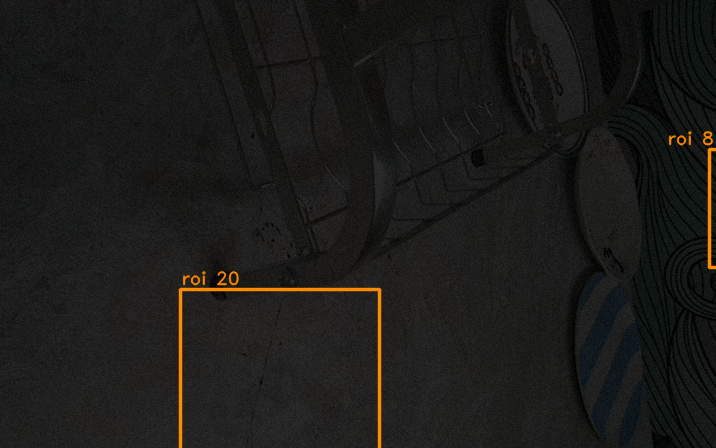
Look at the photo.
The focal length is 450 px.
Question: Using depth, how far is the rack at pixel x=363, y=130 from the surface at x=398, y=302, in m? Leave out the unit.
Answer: 0.240

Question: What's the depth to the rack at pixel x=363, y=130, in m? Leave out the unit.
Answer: 0.147

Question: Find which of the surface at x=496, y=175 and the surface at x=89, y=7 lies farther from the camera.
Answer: surface at x=496, y=175

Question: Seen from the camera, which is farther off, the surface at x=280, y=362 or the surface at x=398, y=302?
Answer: surface at x=398, y=302

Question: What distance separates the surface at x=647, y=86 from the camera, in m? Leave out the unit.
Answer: 0.793

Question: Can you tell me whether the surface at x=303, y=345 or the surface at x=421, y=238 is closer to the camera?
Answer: surface at x=303, y=345

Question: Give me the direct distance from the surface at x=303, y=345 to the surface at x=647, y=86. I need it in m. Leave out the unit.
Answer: 0.753

